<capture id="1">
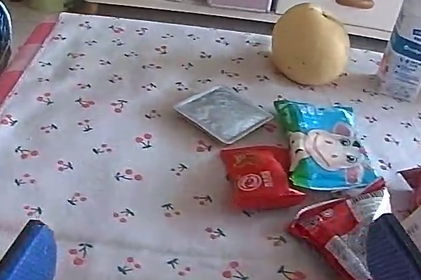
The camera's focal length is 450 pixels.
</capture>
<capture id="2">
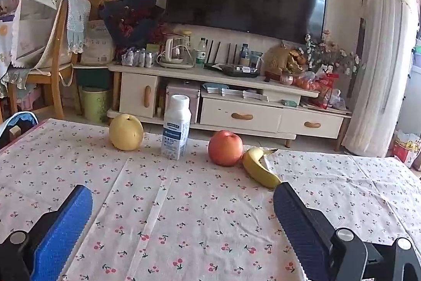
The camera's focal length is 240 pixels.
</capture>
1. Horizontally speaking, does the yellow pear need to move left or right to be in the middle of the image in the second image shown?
right
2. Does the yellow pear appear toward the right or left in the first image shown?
right
